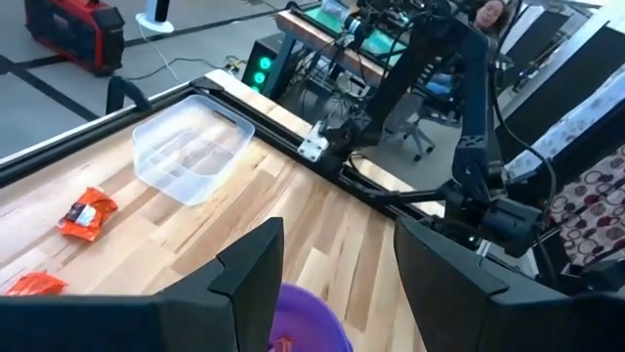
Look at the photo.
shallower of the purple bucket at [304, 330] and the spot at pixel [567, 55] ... the purple bucket at [304, 330]
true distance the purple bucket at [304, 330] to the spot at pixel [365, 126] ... 16.1 inches
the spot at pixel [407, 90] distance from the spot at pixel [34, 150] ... 24.1 inches
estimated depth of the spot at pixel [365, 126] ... 25.6 inches
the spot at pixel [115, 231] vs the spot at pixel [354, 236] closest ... the spot at pixel [115, 231]
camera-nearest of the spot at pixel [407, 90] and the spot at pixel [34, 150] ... the spot at pixel [34, 150]
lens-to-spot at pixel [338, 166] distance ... 28.8 inches
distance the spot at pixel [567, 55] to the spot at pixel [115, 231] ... 170.7 inches
